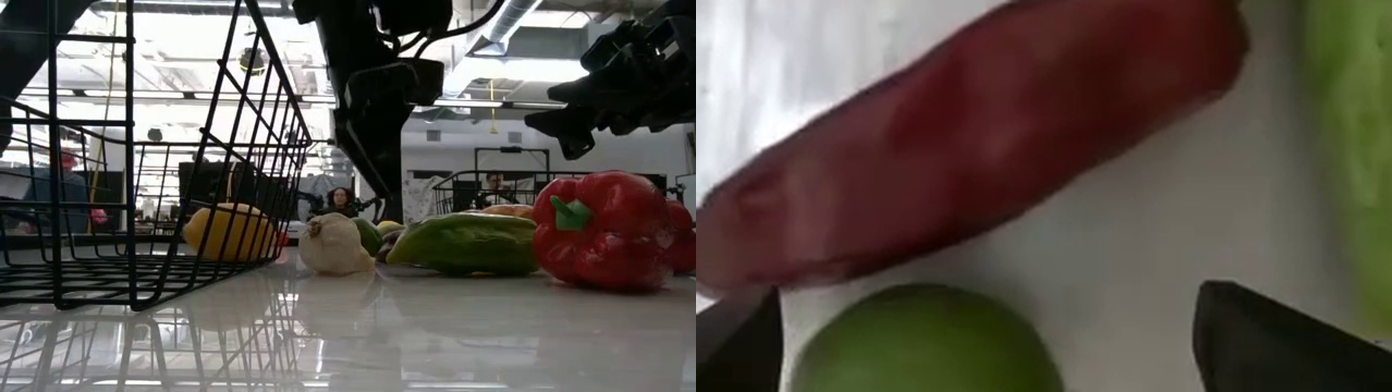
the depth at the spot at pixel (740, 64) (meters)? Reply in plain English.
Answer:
Maybe 0.164 m.
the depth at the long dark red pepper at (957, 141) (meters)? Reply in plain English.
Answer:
Maybe 0.139 m.
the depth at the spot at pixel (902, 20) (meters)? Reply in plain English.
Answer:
Maybe 0.167 m.
